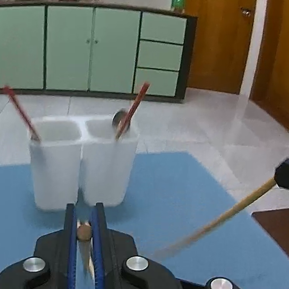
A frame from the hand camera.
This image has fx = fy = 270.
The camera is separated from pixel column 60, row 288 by 0.07 metres.
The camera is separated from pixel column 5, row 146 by 1.38 metres.
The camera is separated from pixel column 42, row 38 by 1.86 metres.
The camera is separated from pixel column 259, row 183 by 1.49 metres.
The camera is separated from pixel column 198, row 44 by 2.65 metres.
